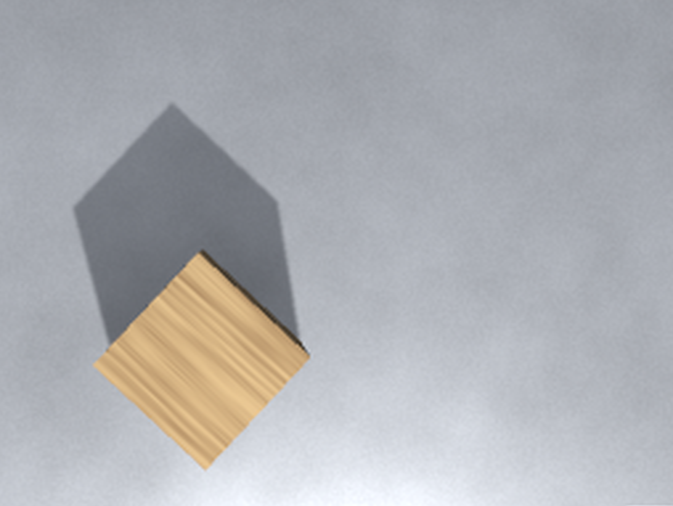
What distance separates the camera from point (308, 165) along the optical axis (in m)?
0.247

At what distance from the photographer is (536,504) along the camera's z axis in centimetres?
25.5

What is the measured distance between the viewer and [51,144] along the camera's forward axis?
24.1 centimetres

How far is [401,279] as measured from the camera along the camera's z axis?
25.0cm

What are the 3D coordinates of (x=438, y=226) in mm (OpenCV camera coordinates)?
(24, -6, 250)

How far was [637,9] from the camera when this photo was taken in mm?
254

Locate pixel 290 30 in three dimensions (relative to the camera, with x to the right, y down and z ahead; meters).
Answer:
(-0.011, -0.052, 0.245)

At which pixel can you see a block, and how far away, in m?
(202, 358), 0.215 m

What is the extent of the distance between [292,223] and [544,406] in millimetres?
73

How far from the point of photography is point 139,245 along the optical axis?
24.3 centimetres

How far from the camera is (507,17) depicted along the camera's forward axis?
25.0cm

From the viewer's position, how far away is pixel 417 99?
0.249 m
